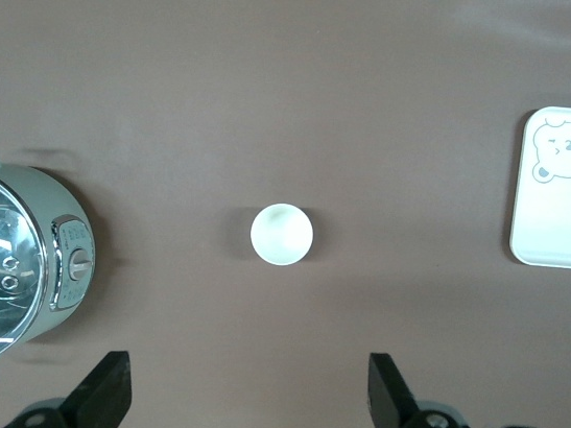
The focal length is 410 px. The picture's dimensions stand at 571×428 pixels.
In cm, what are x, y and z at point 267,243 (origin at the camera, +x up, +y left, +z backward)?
(-3.9, 2.3, -52.7)

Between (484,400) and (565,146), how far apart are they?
1.256 ft

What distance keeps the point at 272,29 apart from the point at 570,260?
1.742 ft

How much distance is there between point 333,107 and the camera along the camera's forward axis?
578 millimetres

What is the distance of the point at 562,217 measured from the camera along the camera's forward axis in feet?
1.891

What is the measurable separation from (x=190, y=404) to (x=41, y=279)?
294mm

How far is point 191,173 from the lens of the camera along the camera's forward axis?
584 mm

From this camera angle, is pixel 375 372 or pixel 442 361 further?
pixel 442 361

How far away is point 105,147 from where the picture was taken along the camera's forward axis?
1.912 feet

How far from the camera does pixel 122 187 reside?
0.586 m

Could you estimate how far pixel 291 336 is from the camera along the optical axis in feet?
1.954

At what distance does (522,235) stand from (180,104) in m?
0.521

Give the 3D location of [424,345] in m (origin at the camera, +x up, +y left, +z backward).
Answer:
(-0.193, -0.204, -0.594)

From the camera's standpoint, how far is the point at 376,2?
1.870ft

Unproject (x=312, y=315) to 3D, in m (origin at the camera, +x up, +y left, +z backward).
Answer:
(-0.150, -0.039, -0.594)

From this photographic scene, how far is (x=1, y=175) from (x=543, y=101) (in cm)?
71.3

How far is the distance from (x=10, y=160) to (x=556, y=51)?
79.7 cm

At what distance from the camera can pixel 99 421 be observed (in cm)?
12.2

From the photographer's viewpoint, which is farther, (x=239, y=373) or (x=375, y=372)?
(x=239, y=373)

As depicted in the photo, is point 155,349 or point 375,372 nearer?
point 375,372

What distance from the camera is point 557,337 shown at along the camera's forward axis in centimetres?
59.1
